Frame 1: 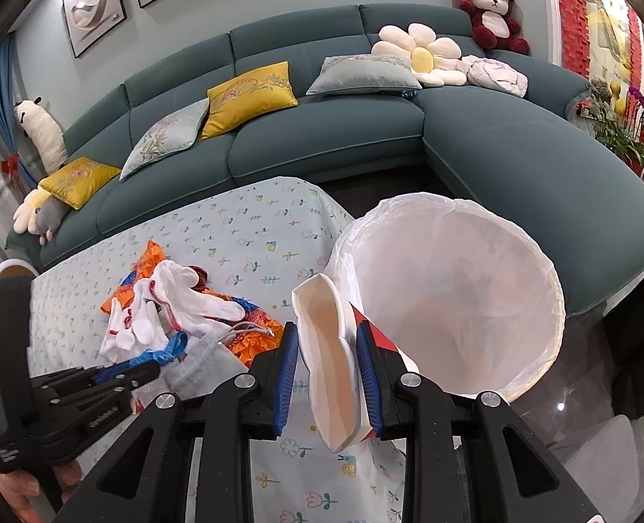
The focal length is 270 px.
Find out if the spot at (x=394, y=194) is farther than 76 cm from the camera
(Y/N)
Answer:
Y
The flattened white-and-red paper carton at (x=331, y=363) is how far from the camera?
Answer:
11.6 cm
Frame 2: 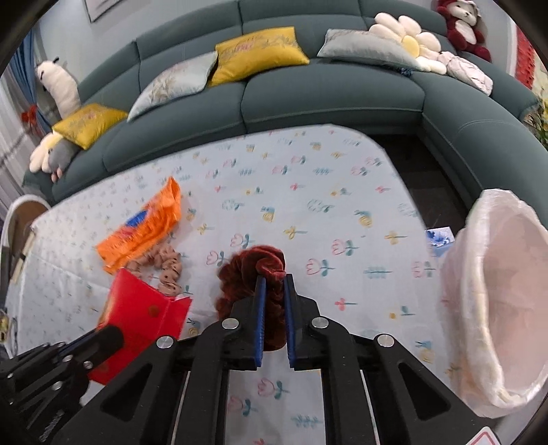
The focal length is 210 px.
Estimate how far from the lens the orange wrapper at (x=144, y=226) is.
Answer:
22.3 cm
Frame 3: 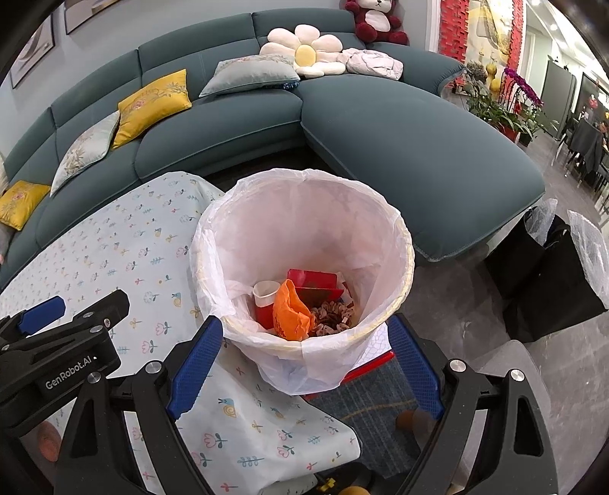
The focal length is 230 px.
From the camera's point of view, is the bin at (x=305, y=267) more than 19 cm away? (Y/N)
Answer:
Y
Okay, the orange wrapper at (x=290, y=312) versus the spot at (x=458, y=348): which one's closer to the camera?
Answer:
the orange wrapper at (x=290, y=312)
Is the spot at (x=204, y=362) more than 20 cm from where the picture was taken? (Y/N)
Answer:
N
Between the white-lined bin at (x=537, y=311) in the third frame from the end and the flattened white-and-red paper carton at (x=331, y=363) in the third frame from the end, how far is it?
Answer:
25.0 cm
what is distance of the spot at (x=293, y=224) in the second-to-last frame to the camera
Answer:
20.7 cm
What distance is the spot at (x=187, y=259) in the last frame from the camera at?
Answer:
27.9 cm
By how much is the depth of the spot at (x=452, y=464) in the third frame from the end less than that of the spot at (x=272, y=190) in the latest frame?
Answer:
28.5 cm
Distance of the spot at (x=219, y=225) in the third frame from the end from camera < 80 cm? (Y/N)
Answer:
Y
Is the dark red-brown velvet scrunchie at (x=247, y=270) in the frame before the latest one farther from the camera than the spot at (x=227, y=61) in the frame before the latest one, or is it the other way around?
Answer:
the spot at (x=227, y=61) in the frame before the latest one
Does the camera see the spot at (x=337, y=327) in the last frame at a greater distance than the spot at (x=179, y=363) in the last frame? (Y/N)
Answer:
Y
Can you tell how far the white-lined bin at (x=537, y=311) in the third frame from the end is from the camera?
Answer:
21.6 cm
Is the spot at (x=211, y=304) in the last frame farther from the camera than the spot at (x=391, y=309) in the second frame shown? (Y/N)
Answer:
Y
